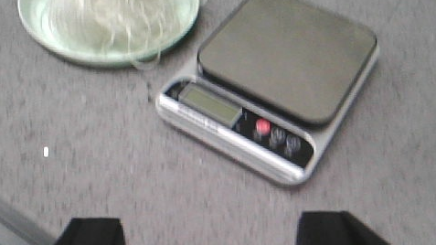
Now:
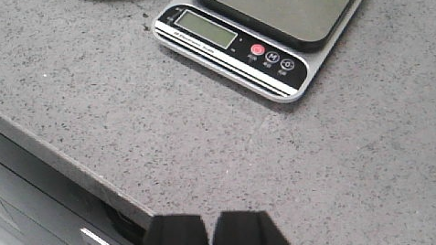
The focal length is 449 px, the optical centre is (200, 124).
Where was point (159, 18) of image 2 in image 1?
[163, 92]
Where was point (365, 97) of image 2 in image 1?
[373, 175]
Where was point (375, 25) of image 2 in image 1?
[382, 95]
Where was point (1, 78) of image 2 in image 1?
[1, 154]
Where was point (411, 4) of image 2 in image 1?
[418, 72]
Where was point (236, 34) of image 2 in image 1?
[240, 109]
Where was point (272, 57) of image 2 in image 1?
[278, 133]
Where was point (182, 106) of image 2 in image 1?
[185, 185]
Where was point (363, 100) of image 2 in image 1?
[371, 178]
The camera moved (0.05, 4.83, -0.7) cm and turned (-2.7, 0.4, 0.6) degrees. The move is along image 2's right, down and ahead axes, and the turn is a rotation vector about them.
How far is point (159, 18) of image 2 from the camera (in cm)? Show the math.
In image 1: (163, 92)
Lens distortion: small
With the camera's turn undone = (163, 92) rotated by (2.7, -0.4, -0.6) degrees = (159, 71)
Shift in y = 71 − 18 = 53 px
Pixels from centre = 71 − 124 = -53 px
Depth = (focal length × move down − pixels from centre × move ahead) ÷ shift = (449 × 4.83 − (-53) × (-0.7)) ÷ 53 = (2168.67 − 37.1) ÷ 53 = 2131.57 ÷ 53 = 40.2 cm
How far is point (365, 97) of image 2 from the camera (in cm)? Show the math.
In image 1: (373, 175)
Lens distortion: small
With the camera's turn undone = (373, 175) rotated by (2.7, -0.4, -0.6) degrees = (369, 152)
Shift in y = 152 − 97 = 55 px
Pixels from centre = 152 − 124 = 28 px
Depth = (focal length × move down − pixels from centre × move ahead) ÷ shift = (449 × 4.83 − 28 × (-0.7)) ÷ 55 = (2168.67 − (-19.6)) ÷ 55 = 2188.27 ÷ 55 = 39.8 cm
